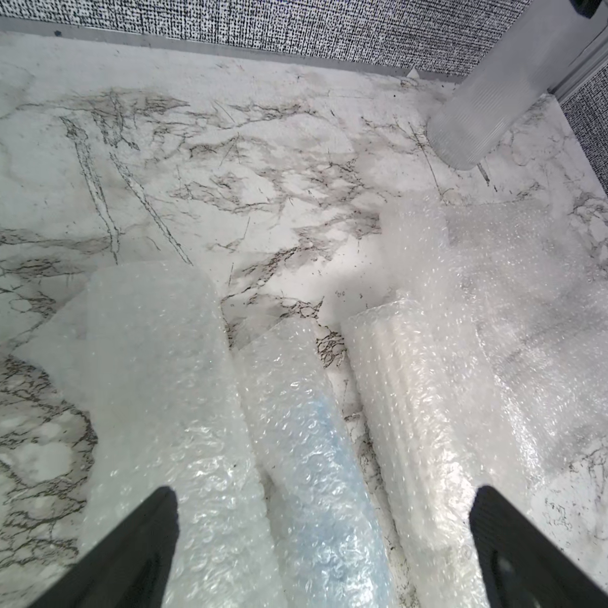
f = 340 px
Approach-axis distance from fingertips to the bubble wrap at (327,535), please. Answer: 2.5 inches.
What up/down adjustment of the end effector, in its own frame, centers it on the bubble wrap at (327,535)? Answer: 4.6 inches down.
